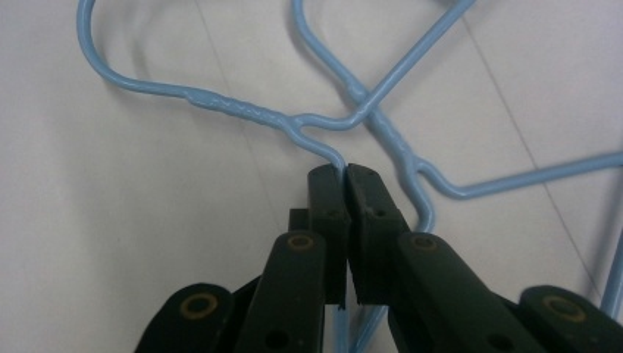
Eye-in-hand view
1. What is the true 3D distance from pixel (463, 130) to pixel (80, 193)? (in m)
0.141 m
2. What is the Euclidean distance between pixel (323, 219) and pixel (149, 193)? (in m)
0.075 m
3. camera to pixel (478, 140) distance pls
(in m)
0.113 m
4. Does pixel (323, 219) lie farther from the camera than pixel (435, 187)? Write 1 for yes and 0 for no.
0
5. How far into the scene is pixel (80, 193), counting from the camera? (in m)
0.117 m
